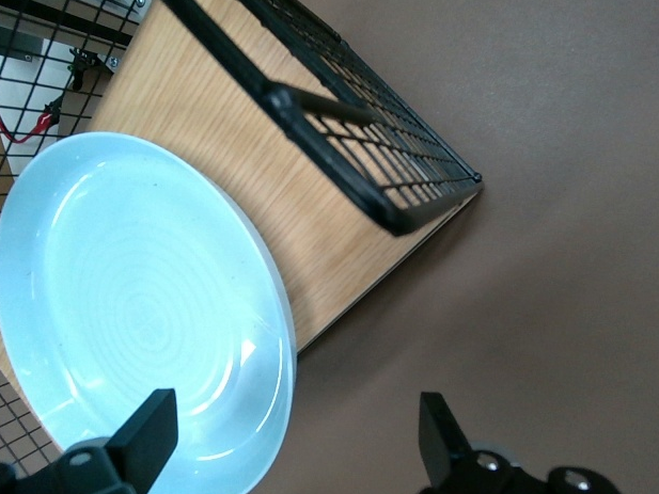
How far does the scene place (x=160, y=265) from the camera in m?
0.20

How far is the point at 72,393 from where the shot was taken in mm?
238

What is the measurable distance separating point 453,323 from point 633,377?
12.0cm

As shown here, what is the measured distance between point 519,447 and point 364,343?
14.1 centimetres

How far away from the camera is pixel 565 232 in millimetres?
275

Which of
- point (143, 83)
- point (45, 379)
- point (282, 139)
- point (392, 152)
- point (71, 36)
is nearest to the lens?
point (392, 152)

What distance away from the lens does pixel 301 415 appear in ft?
1.27

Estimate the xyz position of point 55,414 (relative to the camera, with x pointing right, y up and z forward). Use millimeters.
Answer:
(-156, -95, 232)

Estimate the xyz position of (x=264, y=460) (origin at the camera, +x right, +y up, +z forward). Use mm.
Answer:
(-28, -92, 175)

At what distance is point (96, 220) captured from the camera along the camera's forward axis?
21.3 cm

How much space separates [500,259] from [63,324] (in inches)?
11.18

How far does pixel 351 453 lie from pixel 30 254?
0.30 meters

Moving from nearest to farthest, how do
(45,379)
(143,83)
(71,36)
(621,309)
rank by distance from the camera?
(143,83), (45,379), (621,309), (71,36)

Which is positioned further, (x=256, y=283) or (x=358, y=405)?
(x=358, y=405)

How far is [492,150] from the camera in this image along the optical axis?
28.4cm

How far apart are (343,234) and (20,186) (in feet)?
0.54

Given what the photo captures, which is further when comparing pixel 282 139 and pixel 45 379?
pixel 45 379

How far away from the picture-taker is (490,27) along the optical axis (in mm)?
272

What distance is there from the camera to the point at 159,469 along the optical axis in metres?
0.13

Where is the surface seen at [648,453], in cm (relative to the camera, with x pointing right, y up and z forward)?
(21.6, -14.0, 27.6)

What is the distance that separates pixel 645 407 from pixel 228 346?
27.7cm

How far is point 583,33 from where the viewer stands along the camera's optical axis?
253 millimetres

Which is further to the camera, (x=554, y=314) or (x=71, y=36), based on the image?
(x=71, y=36)
